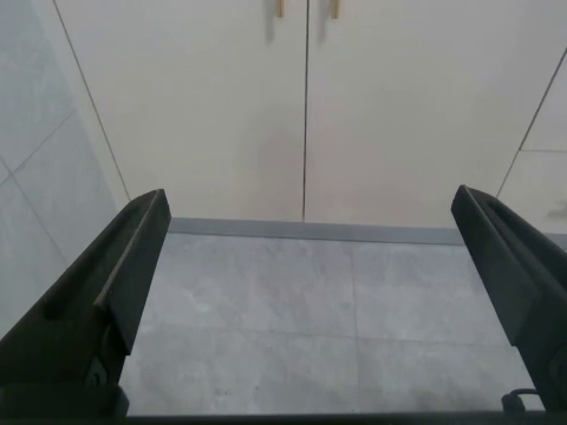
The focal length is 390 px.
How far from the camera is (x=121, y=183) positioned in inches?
33.57

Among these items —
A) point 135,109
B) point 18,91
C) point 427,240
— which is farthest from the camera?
point 427,240

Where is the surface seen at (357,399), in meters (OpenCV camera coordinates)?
(0.145, 0.367, 0.743)

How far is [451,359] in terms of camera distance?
2.640ft

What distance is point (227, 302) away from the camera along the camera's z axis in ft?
2.934

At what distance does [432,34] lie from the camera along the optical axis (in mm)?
600

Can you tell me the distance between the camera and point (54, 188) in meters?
0.665

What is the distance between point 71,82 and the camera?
68.6cm

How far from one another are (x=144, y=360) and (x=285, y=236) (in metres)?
0.445

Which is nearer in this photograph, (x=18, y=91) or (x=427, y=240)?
(x=18, y=91)

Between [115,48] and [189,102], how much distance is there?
0.145 m

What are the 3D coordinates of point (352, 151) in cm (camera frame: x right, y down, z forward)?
(13.7, -12.1, 76.7)

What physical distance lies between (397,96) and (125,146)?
0.536 m

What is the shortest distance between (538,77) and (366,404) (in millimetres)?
663

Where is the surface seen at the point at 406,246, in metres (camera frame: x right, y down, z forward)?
(0.324, 0.089, 1.007)

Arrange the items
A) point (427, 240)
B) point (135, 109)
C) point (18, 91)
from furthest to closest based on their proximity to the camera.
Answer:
1. point (427, 240)
2. point (135, 109)
3. point (18, 91)

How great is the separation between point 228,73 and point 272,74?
0.075m

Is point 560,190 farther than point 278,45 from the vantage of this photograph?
Yes

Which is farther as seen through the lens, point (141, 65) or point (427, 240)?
point (427, 240)

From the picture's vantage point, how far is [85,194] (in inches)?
30.00

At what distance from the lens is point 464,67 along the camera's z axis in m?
0.633

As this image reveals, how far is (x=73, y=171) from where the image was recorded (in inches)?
28.32

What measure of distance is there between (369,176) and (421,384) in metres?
0.437
